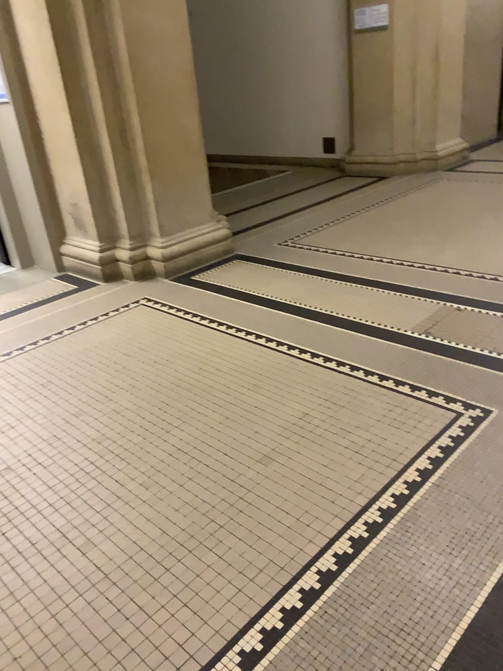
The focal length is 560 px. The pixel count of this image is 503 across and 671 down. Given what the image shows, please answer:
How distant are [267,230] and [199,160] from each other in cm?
96

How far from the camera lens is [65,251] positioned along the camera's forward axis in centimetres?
431

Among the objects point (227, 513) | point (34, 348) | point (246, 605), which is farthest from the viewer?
point (34, 348)

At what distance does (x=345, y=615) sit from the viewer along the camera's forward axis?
1467mm

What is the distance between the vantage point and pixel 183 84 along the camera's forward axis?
3936mm

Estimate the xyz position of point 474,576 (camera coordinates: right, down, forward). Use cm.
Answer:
(62, 68, 153)

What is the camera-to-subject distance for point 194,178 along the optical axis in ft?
13.7

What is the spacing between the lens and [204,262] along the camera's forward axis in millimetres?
4305

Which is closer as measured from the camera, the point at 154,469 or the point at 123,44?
the point at 154,469

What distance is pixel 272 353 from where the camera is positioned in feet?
9.39

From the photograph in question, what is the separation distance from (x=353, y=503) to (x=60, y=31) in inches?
138

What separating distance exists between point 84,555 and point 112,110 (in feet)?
10.2

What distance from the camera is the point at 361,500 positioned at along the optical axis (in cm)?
185

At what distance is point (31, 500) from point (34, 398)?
78 cm

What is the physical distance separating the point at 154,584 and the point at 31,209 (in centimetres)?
368

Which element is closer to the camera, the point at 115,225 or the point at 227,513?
the point at 227,513

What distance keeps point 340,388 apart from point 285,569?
1004mm

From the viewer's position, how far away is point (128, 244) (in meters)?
4.19

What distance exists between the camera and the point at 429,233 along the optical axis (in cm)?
437

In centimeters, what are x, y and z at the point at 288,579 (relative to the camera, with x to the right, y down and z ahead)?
(10, 68, 150)

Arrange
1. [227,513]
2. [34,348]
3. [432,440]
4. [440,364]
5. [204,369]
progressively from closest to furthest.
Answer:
1. [227,513]
2. [432,440]
3. [440,364]
4. [204,369]
5. [34,348]

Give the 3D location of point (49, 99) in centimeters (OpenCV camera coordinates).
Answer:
(-143, -163, 398)

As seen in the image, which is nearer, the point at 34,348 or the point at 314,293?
the point at 34,348
